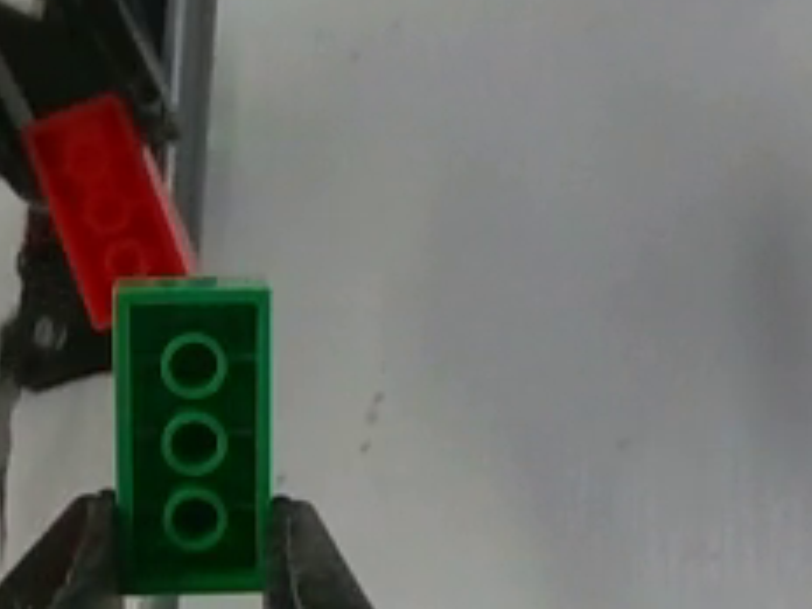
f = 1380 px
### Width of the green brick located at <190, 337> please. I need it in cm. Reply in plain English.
The width across the green brick located at <190, 337> works out to 1.6 cm.

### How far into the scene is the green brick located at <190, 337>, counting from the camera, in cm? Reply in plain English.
Along the camera's viewing axis, the green brick located at <190, 337> is 14.4 cm out.

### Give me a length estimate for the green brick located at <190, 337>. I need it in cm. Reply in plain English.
The estimated length of the green brick located at <190, 337> is 3.3 cm.

